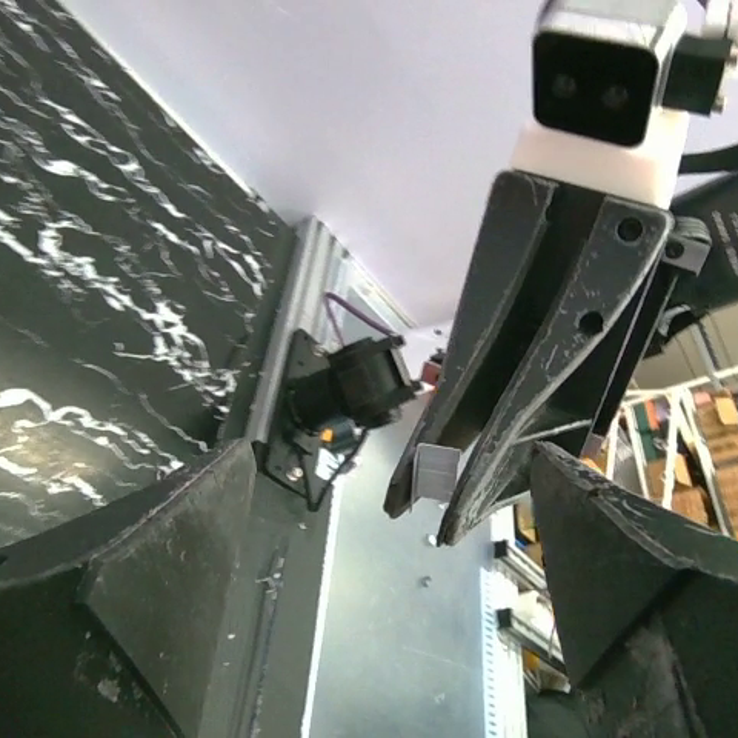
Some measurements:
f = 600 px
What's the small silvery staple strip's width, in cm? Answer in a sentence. It measures about 1.4 centimetres.
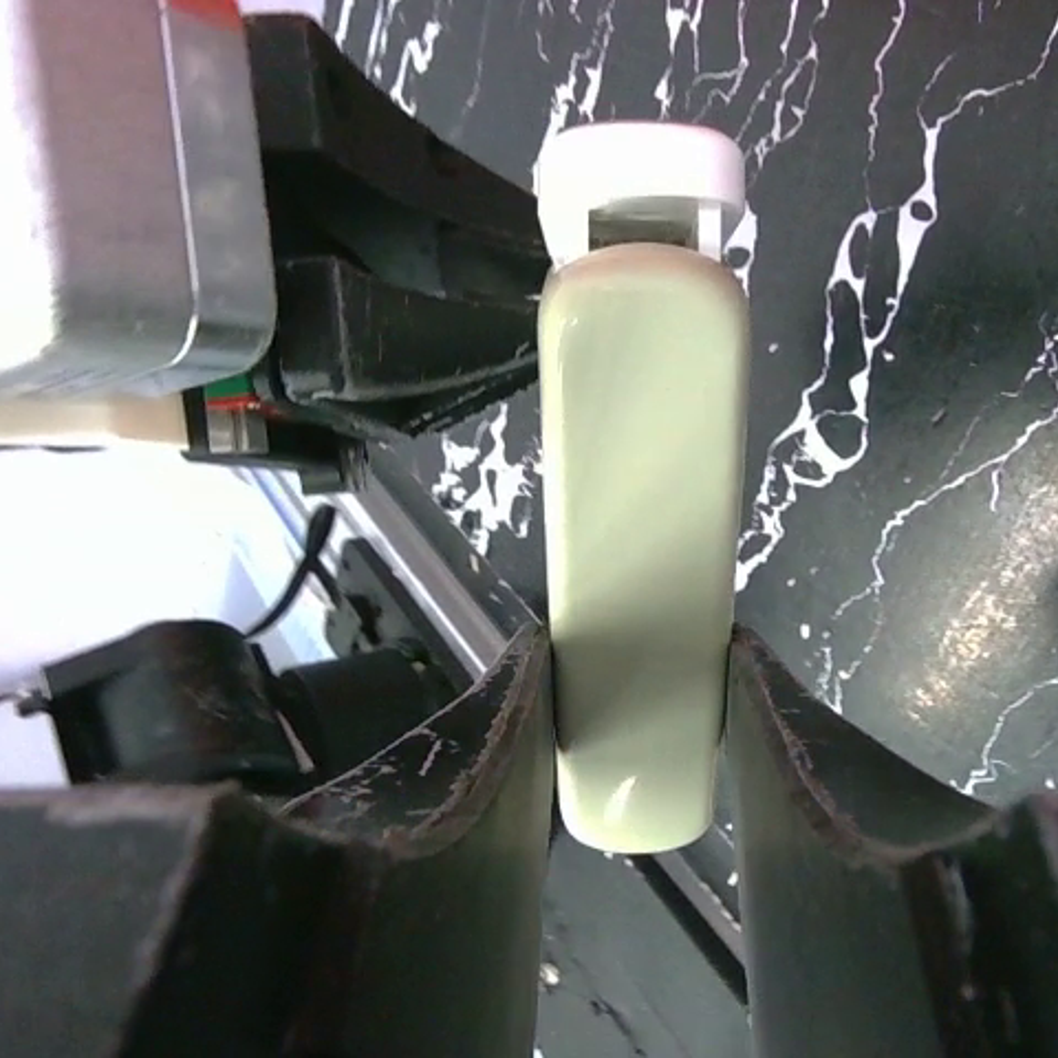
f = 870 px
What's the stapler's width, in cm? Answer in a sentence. It measures about 2.9 centimetres.
